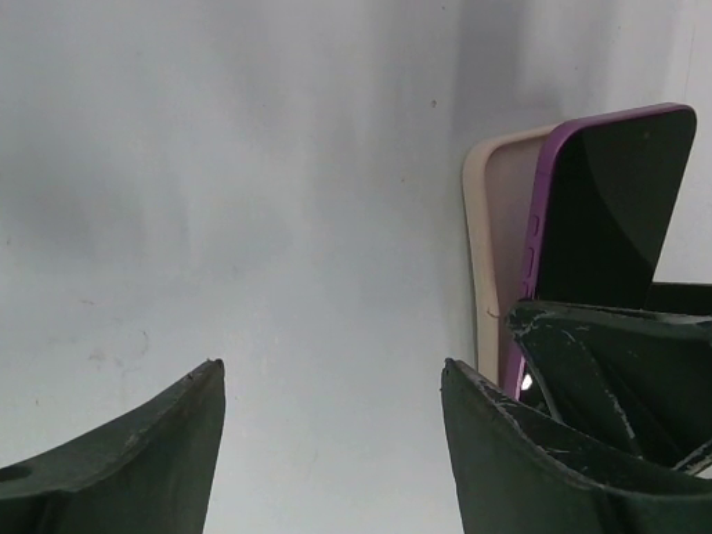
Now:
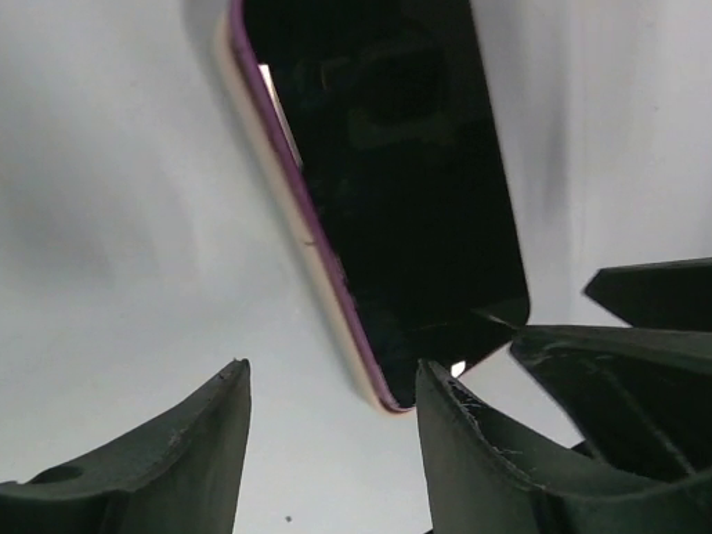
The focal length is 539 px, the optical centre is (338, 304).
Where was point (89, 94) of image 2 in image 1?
[377, 184]
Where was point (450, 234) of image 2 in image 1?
hidden
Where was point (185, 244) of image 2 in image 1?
[399, 300]
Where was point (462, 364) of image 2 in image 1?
hidden
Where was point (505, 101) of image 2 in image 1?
hidden
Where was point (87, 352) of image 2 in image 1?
[315, 366]
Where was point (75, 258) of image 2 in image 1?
[332, 294]
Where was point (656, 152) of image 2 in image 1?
hidden
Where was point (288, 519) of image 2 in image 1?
out of view
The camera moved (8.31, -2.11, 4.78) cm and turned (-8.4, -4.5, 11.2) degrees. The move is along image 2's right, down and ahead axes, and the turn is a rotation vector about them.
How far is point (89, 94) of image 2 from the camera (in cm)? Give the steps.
Match in image 1: (377, 184)
Lens distortion: small
Corrected for the turn = (377, 184) rotated by (8.4, 4.5, -11.2) degrees = (389, 87)
Parallax in x = 389 - 89 = 300 px
Pixels from centre = 389 - 338 = 51 px
Depth = (focal length * move right - pixels from centre * move ahead) / parallax = (539 * 8.31 - 51 * 4.78) / 300 = (4479.09 - 243.78) / 300 = 4235.31 / 300 = 14.1 cm
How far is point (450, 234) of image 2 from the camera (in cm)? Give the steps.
Match in image 1: hidden, so can't triangulate
Depth by eye ≈ 18.3 cm
